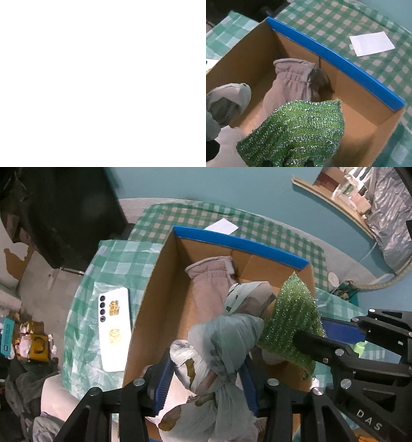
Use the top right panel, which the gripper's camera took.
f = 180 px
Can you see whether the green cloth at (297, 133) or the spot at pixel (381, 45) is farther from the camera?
The spot at pixel (381, 45)
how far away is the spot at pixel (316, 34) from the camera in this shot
~83.4cm
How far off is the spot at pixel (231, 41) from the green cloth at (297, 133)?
~34.8cm
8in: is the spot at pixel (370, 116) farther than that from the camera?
Yes
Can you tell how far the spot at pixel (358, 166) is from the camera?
~19.2cm
